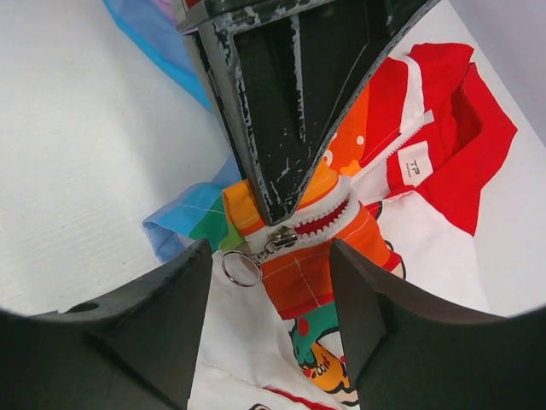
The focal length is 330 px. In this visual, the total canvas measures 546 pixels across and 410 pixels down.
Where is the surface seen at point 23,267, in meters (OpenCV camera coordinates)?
(-0.162, 0.039, 0.212)

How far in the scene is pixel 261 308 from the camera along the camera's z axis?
0.843 ft

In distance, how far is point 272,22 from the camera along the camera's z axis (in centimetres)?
10.2

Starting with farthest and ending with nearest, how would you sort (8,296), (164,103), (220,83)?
(164,103)
(8,296)
(220,83)

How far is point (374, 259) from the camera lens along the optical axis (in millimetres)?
159

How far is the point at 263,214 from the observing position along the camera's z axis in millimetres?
140

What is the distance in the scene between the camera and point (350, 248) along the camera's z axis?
131 millimetres

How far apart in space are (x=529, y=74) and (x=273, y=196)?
0.582 meters

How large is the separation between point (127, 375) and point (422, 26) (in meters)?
0.564

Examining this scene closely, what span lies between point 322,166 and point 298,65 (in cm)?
5.4

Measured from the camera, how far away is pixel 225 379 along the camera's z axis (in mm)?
229

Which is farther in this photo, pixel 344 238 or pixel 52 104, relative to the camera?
pixel 52 104

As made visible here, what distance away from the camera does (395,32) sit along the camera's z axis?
0.114 m

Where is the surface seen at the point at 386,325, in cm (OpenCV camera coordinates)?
(2.6, 2.7, 7.6)

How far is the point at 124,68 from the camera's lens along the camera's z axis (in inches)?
11.01

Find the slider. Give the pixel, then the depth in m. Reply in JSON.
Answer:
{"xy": [281, 237], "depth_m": 0.145}

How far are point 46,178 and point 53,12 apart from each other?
14.7 cm

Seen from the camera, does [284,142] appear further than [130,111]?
No
